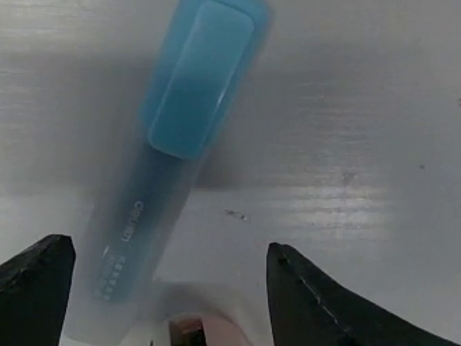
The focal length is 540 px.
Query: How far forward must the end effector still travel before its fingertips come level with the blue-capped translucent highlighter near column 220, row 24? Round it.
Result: 4 centimeters.
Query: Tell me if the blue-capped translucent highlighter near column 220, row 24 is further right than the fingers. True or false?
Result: True.
